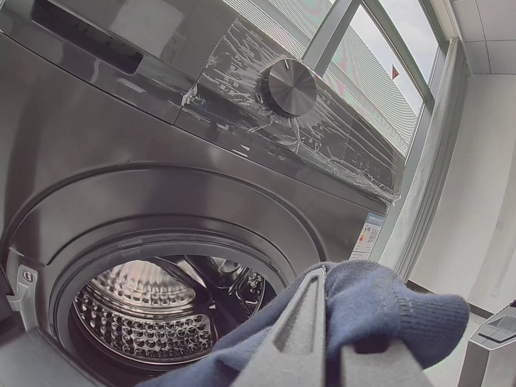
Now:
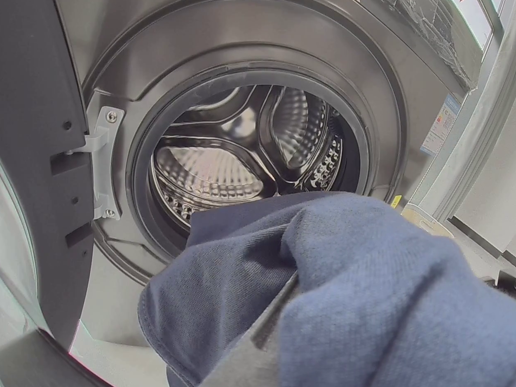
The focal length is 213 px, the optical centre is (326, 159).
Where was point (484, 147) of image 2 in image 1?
[427, 211]
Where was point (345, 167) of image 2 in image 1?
[268, 296]
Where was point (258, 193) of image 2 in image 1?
[191, 299]
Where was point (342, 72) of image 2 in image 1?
[246, 227]
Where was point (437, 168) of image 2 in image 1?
[385, 238]
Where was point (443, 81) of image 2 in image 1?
[362, 204]
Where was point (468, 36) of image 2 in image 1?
[385, 151]
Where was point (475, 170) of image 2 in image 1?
[422, 233]
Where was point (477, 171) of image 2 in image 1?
[425, 234]
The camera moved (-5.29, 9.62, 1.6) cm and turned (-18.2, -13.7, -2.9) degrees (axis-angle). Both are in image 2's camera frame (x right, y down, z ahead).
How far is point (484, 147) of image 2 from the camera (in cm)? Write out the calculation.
Match in image 1: (427, 211)
Lens distortion: too large to triangulate
Estimated depth ≈ 178.7 cm
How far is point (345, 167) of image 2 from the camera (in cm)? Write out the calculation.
Match in image 1: (268, 296)
Lens distortion: too large to triangulate
Estimated depth ≈ 35.3 cm
